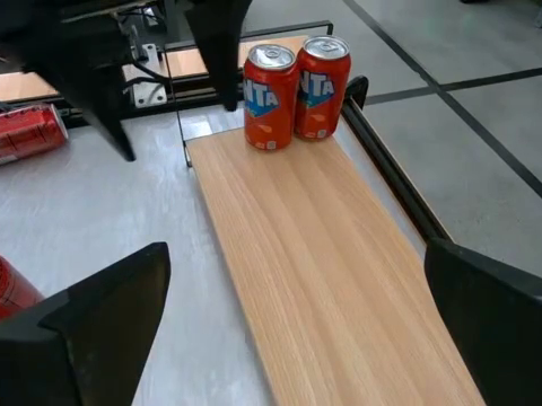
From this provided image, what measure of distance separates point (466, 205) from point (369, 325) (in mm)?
1431

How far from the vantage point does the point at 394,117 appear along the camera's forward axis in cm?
192.2

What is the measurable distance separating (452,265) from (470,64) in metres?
2.624

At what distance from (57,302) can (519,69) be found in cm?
282.6

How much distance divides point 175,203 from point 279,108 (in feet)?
0.607

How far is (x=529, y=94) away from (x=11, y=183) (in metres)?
2.506

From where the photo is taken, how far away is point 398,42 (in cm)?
242.0

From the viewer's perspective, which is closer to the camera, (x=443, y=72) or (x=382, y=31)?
(x=443, y=72)

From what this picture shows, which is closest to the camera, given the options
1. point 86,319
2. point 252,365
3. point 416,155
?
point 86,319

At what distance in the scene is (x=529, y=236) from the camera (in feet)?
4.856

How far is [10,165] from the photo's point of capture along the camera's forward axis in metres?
0.517

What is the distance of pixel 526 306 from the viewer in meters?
0.075

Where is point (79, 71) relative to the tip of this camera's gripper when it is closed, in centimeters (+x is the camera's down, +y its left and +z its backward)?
(-8.5, 10.5, -7.2)

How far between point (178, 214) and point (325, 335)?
0.243 meters

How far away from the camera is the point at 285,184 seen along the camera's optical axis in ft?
1.495

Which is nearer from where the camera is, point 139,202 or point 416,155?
point 139,202

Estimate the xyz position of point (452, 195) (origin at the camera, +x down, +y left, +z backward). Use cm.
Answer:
(-3.2, -78.7, -160.1)

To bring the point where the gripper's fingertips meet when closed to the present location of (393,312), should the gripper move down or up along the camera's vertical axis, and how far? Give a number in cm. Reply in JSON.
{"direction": "down", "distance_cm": 8.8}

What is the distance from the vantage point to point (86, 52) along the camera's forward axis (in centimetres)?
17.9

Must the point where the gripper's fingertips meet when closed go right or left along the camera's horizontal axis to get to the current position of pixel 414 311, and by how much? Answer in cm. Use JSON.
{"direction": "right", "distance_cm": 13.2}

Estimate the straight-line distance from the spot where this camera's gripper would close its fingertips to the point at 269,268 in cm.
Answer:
27.8

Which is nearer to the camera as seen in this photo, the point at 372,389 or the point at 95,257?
the point at 372,389

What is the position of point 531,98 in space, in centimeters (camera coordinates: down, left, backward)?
(-58.7, -146.3, -206.9)

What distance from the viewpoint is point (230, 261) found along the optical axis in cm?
38.8

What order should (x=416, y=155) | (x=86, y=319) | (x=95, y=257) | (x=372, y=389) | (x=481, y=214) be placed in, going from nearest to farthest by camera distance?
(x=86, y=319) → (x=372, y=389) → (x=95, y=257) → (x=481, y=214) → (x=416, y=155)

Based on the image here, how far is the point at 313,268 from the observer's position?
15.11 inches

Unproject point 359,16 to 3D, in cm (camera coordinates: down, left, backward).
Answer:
(-135.3, -64.1, -264.7)
